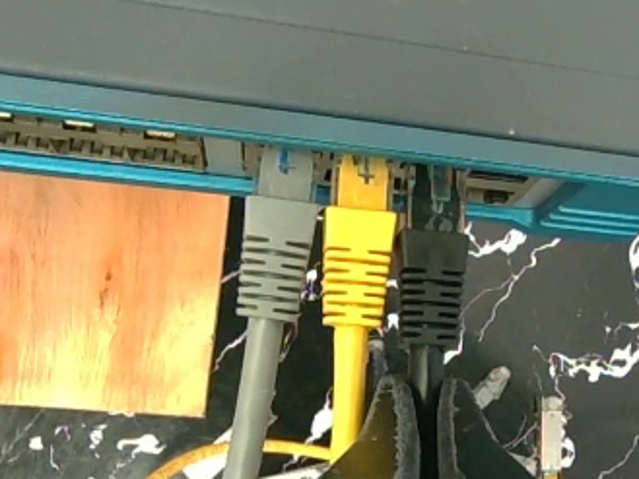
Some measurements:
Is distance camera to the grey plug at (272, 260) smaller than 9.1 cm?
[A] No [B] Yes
[A]
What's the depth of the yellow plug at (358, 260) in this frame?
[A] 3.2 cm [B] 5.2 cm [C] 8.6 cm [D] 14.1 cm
[D]
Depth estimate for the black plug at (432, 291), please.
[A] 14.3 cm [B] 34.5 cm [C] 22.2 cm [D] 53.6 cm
[A]
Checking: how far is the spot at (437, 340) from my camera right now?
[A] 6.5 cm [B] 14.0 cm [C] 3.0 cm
[B]
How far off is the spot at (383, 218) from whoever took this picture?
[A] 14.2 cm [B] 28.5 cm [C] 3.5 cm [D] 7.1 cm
[A]
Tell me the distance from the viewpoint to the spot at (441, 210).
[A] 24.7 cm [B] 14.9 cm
[B]
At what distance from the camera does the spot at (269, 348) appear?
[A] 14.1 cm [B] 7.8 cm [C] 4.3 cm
[A]
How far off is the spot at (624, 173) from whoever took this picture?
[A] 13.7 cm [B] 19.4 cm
[A]
